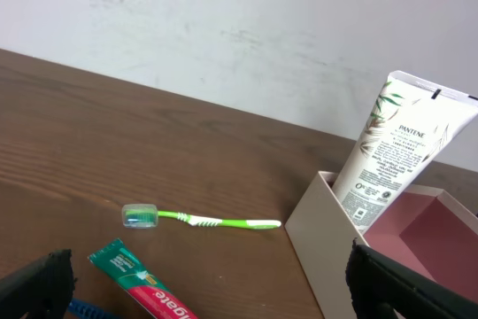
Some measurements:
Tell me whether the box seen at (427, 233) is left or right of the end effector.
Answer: Right.
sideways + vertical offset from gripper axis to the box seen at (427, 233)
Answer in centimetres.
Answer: Right 28.9 centimetres, down 17.5 centimetres.
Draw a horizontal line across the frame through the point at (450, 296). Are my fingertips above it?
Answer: Yes.
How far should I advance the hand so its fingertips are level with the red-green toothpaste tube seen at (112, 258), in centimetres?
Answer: 12.2 centimetres.
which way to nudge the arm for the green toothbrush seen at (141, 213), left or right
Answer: Left.
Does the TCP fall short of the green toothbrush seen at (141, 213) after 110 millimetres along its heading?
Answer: Yes.
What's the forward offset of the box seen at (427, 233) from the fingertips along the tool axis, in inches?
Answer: 8.6 inches.
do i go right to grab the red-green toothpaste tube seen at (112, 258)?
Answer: No.
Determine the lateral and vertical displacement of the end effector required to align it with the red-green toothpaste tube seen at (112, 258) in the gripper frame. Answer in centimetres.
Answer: Left 8.3 centimetres, down 12.0 centimetres.
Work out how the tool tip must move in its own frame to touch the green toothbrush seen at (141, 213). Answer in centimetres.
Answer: Left 6.8 centimetres, down 11.4 centimetres, forward 18.0 centimetres.
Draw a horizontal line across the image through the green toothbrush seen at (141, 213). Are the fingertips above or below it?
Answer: Below.
